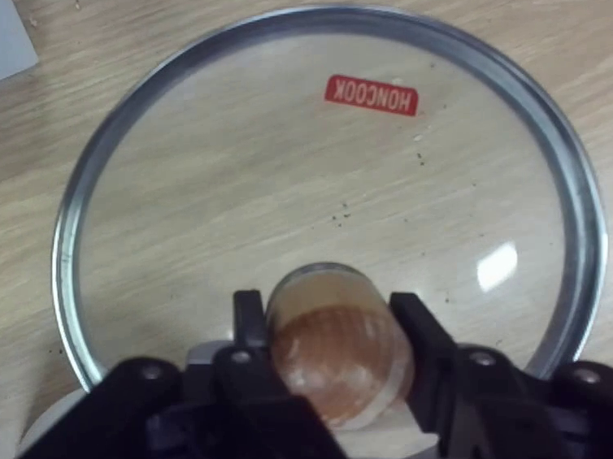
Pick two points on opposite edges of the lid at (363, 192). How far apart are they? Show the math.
Real size: about 16.7 cm
Edges: (64, 200), (595, 186)
Size in the image = sqrt((595 - 64)^2 + (200 - 186)^2) = 531 px
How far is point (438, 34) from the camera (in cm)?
17.1
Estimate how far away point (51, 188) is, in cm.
32.2
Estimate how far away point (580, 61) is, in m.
0.32
